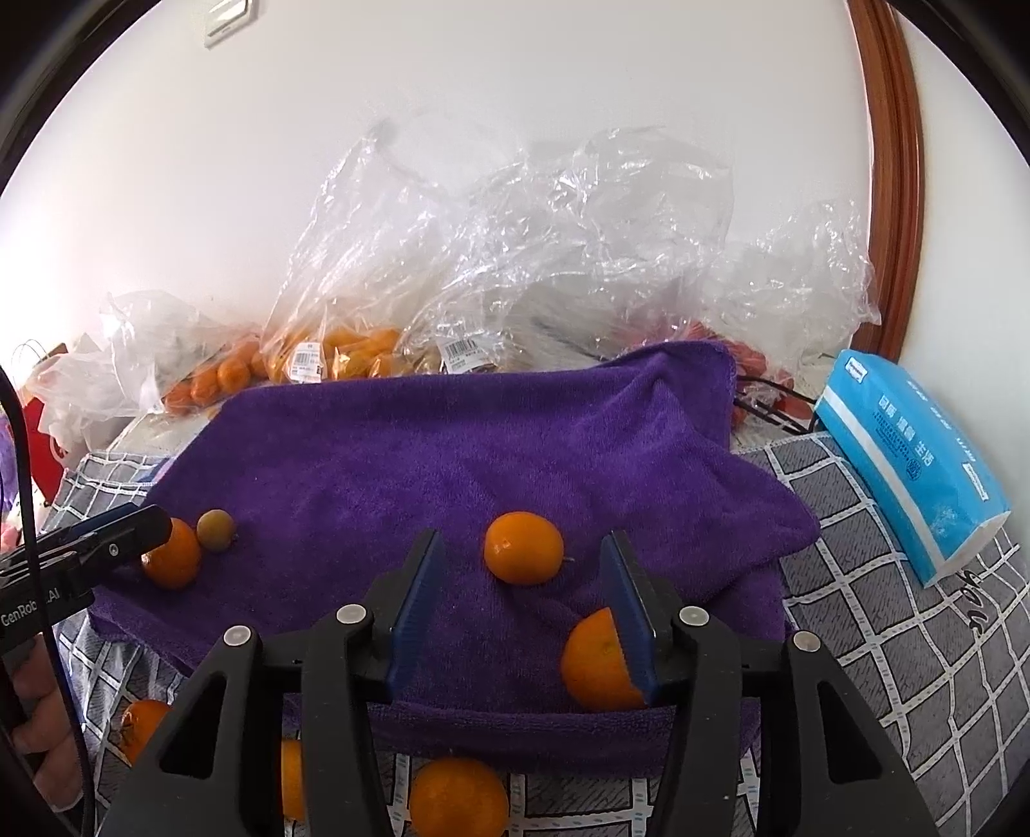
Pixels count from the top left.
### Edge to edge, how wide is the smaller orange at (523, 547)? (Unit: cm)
Roughly 3.2 cm.

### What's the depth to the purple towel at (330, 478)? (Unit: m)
Roughly 0.227 m.

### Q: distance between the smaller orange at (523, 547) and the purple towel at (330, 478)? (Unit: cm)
Roughly 14.2 cm.

